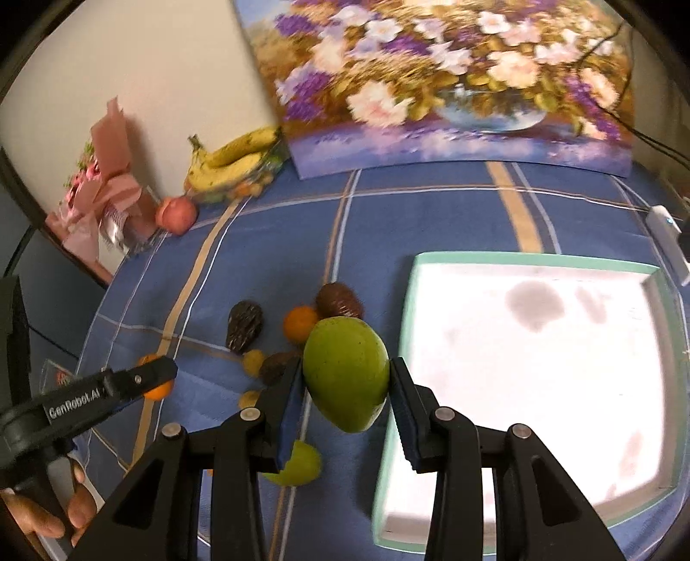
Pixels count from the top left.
* **Euclidean distance the blue plaid tablecloth at column 431, row 216 to the smooth green mango at column 345, row 373 (metres):** 0.230
* **measured depth of the smooth green mango at column 345, row 373 (metres):** 0.100
* **depth reading for the blue plaid tablecloth at column 431, row 216 (metres):** 0.272
* **the spot at pixel column 230, row 355 depth (from camera) (metres):** 0.259
* **camera distance the spot at pixel column 541, row 164 minus the spot at pixel column 528, row 275 (metres):** 0.072
* **measured depth of the spot at pixel column 383, row 302 (metres):** 0.238
